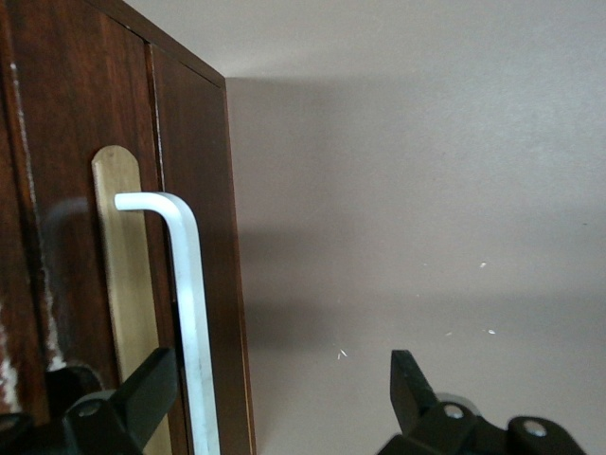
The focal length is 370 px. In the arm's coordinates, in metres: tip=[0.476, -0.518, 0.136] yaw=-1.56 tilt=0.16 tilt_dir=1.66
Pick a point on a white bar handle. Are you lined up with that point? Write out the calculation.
White bar handle: pixel (188, 304)
Spot straight below the gripper: (323, 286)
Gap right in the image ≈ -0.038 m
Gap up in the image ≈ 0.033 m (as if seen from straight overhead; perspective puts the point's pixel below the landing spot)
Image right, in the arm's axes = (cos(yaw), sin(yaw)) = (cos(-1.56), sin(-1.56)) = (0.011, -1.000)
Image up, in the arm's axes = (-sin(yaw), cos(yaw)) = (1.000, 0.011)
Move = gap right · image right + gap up · image up = -0.038 · (0.011, -1.000) + 0.033 · (1.000, 0.011) = (0.033, 0.038) m
Target = tip + move = (0.476, -0.518) + (0.033, 0.038) = (0.509, -0.480) m
Length of the move = √(0.033² + 0.038²) = 0.050 m
Lined up (within 0.02 m)? 0.050 ≥ 0.02, so no
